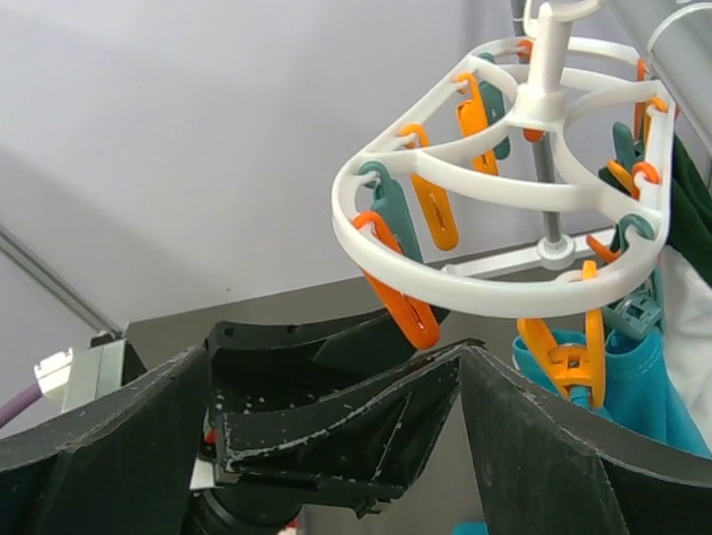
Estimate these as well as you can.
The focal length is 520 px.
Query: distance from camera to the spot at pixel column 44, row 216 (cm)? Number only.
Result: 91.5
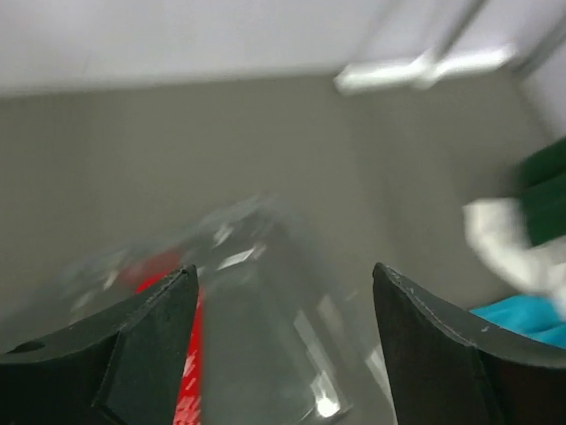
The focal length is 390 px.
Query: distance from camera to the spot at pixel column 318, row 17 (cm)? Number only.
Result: 59.4
